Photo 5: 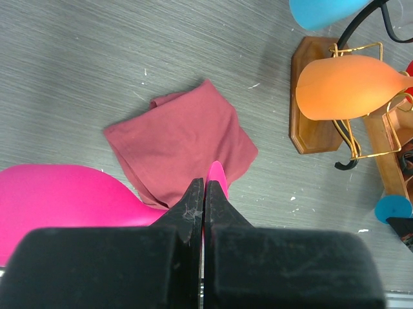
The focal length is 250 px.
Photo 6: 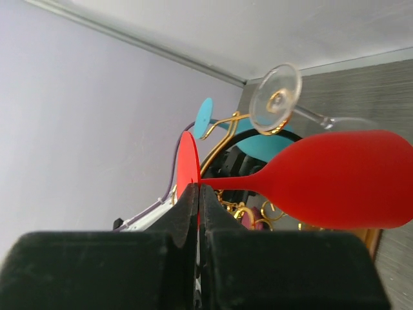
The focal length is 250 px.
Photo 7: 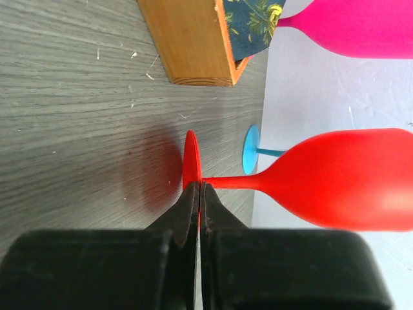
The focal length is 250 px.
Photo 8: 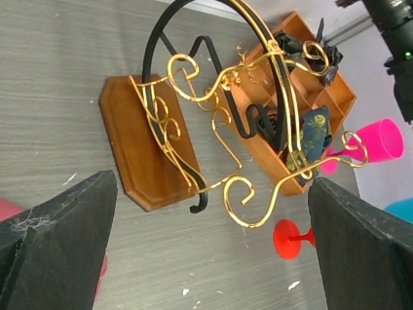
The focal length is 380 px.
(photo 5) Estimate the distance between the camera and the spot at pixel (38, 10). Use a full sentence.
The estimated depth of the spot at pixel (38, 10) from the camera is 32.9 cm.
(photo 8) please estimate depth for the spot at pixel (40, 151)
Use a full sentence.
The distance between the camera and the spot at pixel (40, 151) comes out to 51.9 cm.
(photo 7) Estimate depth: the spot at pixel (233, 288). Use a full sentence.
The z-distance from the camera to the spot at pixel (233, 288) is 3.0 cm.
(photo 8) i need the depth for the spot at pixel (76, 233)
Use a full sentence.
By my estimate, the spot at pixel (76, 233) is 11.0 cm from the camera.
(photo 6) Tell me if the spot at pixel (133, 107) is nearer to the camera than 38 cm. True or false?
false
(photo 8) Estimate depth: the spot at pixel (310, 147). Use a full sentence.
The distance between the camera and the spot at pixel (310, 147) comes out to 75.2 cm.
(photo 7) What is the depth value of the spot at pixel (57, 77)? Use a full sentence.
The distance from the camera to the spot at pixel (57, 77) is 10.9 cm.
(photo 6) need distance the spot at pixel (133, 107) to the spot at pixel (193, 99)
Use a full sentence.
In the real scene, the spot at pixel (133, 107) and the spot at pixel (193, 99) are separated by 22.1 cm, point to point.
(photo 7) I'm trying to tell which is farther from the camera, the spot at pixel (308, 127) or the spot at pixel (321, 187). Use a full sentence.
Of the pair the spot at pixel (308, 127) and the spot at pixel (321, 187), the one farther out is the spot at pixel (308, 127).
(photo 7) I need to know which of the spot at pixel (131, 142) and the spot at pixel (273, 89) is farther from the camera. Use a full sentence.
Checking the spot at pixel (131, 142) against the spot at pixel (273, 89), the farther from the camera turns out to be the spot at pixel (273, 89).
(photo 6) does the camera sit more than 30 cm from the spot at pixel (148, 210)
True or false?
true
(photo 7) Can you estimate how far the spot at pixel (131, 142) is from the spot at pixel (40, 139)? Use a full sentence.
A string stretched from the spot at pixel (40, 139) to the spot at pixel (131, 142) would measure 5.5 cm.
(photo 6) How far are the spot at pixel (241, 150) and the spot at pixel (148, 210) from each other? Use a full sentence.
As the crow flies, the spot at pixel (241, 150) to the spot at pixel (148, 210) is 24.3 cm.
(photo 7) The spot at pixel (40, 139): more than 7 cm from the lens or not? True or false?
true
